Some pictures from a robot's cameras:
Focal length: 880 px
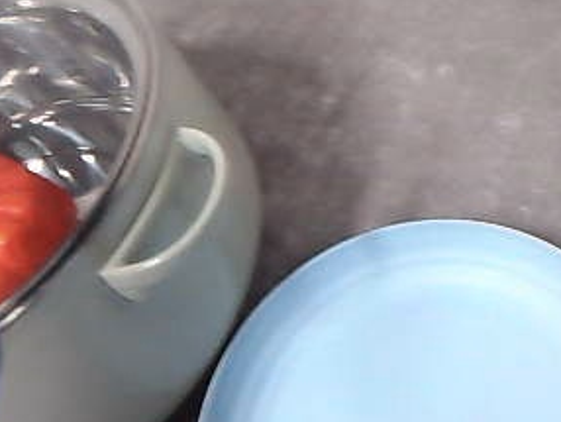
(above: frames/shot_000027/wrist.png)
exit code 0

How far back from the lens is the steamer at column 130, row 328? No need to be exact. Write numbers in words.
thirty-seven centimetres

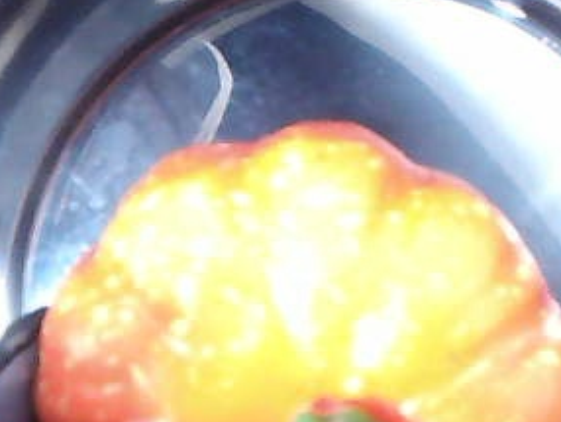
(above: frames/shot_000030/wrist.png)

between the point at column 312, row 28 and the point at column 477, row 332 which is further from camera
the point at column 312, row 28

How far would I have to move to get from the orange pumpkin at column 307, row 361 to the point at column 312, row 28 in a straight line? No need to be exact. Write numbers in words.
ten centimetres

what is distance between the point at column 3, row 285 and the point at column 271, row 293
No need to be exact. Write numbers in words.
nine centimetres

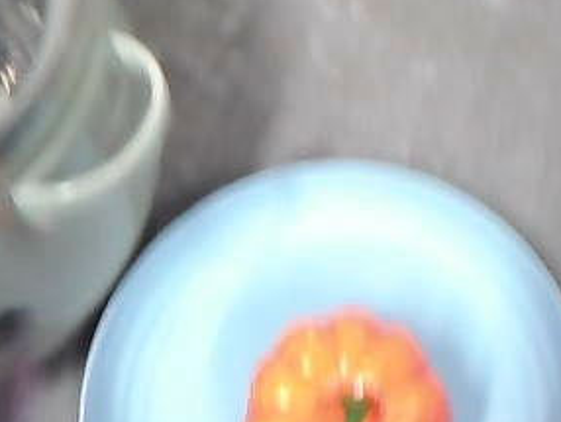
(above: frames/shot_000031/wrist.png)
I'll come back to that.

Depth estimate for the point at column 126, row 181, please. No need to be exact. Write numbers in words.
thirty centimetres

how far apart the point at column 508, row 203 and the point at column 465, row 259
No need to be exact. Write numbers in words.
four centimetres

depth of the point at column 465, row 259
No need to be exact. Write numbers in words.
thirty-nine centimetres

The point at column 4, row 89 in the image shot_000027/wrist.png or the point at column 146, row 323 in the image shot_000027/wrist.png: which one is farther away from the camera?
the point at column 4, row 89 in the image shot_000027/wrist.png

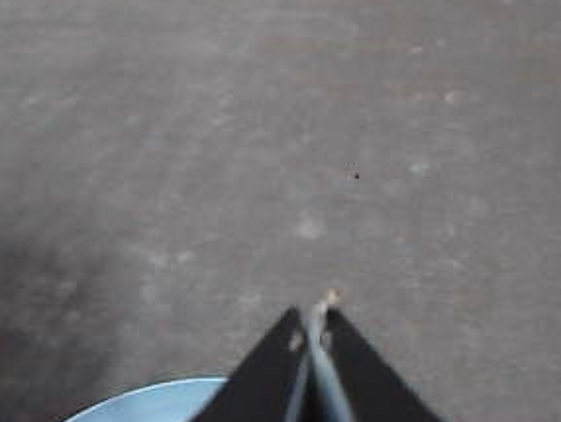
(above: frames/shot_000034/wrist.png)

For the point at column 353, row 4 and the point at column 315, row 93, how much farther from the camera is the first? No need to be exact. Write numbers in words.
ten centimetres

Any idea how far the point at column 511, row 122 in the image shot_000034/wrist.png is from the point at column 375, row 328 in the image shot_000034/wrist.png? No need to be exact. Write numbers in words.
twenty centimetres

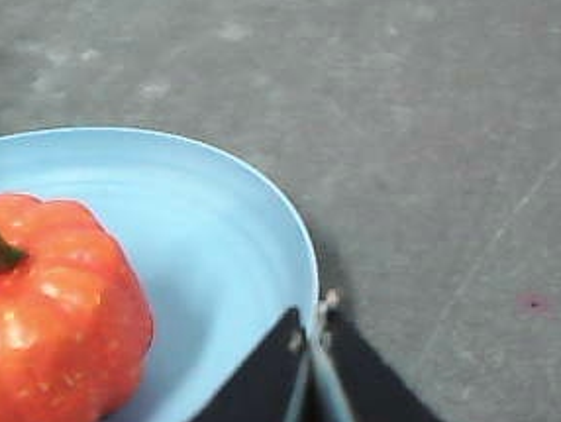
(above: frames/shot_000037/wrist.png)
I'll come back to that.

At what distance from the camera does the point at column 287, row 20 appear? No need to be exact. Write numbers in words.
forty-seven centimetres

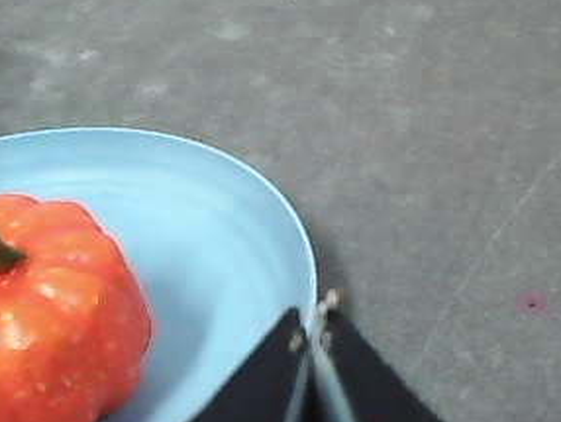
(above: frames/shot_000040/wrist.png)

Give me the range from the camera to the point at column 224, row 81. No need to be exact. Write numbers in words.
forty-three centimetres

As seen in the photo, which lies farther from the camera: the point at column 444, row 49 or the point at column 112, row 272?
the point at column 444, row 49

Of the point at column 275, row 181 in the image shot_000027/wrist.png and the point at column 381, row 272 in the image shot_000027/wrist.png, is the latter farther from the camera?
nope

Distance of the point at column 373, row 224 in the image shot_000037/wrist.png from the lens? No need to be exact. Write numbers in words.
thirty-three centimetres

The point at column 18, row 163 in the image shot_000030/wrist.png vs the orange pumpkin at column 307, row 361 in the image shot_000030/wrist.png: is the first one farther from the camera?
yep

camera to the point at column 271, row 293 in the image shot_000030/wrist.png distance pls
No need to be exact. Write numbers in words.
eleven centimetres

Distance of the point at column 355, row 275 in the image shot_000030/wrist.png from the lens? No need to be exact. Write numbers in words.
eleven centimetres

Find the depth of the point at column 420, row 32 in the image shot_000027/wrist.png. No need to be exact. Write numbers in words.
fifty-one centimetres

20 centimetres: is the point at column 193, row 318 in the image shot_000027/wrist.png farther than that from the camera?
yep

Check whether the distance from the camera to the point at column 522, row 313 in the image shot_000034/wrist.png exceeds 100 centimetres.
nope

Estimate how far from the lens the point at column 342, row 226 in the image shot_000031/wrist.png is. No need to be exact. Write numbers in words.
forty centimetres

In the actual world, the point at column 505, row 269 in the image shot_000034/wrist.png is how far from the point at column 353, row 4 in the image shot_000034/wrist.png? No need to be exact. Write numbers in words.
thirty-three centimetres

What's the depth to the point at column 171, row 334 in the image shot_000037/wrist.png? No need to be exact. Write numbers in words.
twenty-nine centimetres

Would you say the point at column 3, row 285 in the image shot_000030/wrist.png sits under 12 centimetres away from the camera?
nope

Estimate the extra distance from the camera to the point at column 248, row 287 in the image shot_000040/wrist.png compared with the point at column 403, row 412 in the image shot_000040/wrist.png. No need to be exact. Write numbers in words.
twenty-one centimetres

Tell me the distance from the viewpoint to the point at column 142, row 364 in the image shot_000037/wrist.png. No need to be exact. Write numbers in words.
twenty-six centimetres

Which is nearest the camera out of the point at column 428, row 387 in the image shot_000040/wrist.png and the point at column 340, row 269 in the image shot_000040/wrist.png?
the point at column 428, row 387 in the image shot_000040/wrist.png

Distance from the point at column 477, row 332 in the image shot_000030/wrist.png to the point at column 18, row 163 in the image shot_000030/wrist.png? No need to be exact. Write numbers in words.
ten centimetres

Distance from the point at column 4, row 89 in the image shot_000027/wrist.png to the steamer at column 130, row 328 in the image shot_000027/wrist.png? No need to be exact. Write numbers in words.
nineteen centimetres

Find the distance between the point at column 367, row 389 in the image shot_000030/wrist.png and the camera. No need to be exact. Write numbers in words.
eleven centimetres

